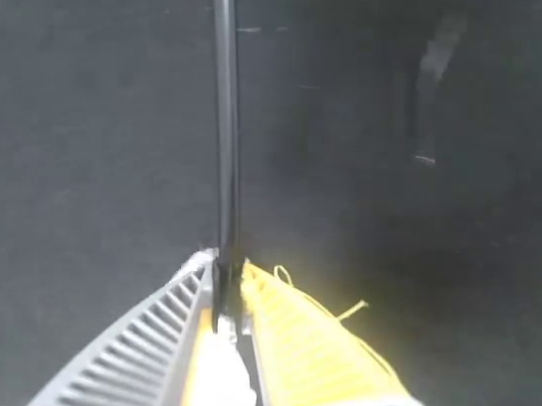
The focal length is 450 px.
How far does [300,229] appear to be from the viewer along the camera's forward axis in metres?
0.21

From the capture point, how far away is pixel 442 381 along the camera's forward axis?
24.7cm

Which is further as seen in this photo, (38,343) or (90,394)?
(38,343)

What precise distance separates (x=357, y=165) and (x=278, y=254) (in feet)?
0.18

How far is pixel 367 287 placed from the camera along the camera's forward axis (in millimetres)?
226

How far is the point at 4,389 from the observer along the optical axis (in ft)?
0.78

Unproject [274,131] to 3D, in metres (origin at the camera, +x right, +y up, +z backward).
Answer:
(0.002, 0.031, -0.198)

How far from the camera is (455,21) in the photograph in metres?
0.19

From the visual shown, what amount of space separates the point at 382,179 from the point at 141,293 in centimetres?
12.8

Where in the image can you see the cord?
[222,127]

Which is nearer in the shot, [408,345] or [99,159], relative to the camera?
[99,159]

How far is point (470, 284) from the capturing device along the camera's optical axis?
0.23 metres

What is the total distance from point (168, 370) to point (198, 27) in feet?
0.47

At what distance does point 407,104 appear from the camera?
7.74 inches

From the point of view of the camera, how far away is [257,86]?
192mm

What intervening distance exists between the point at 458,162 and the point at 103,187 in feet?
0.53

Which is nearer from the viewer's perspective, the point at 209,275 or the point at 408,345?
the point at 209,275

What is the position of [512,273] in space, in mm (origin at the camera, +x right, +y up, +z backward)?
(119, -35, -226)
